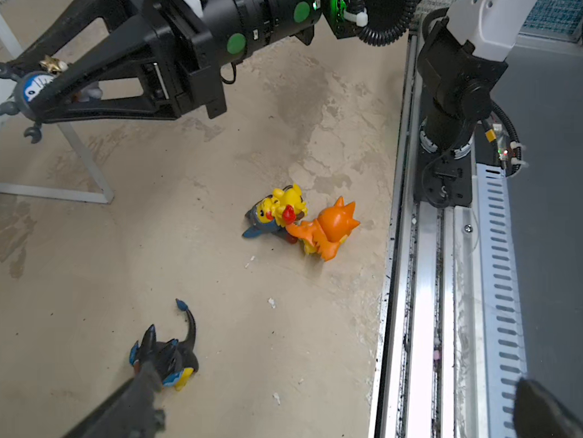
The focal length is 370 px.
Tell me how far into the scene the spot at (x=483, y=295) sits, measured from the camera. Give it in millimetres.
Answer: 377 mm
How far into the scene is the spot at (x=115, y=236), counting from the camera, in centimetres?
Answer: 43.8 cm
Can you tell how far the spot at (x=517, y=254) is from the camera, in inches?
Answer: 15.6 in
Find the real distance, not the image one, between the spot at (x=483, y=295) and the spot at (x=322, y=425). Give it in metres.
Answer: 0.200 m
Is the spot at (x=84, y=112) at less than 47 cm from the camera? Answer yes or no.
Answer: yes
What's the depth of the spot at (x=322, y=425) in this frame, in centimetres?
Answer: 33.1 cm
